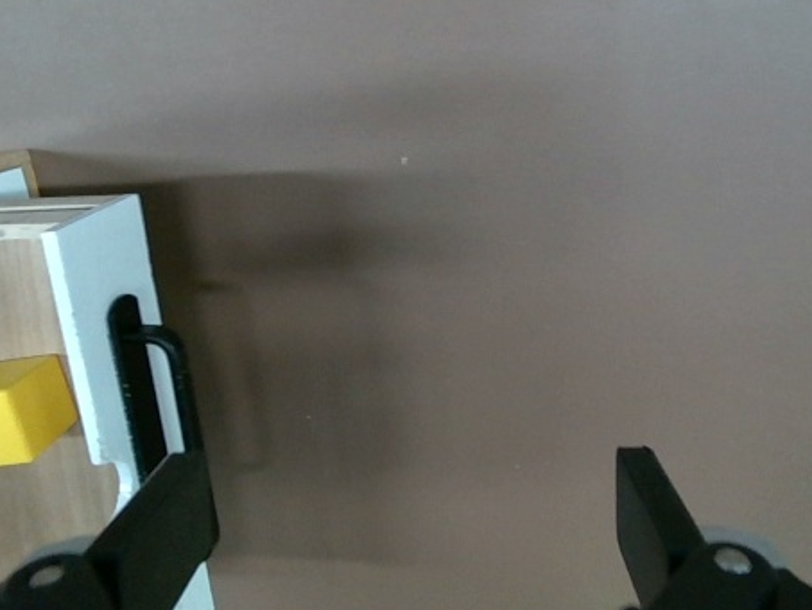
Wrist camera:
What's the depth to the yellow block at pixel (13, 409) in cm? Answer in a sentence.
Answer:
Its depth is about 42.0 cm.
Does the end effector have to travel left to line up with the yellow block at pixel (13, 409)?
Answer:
Yes.
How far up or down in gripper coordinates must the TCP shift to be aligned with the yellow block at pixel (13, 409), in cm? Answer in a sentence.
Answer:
It's 9.3 cm down.
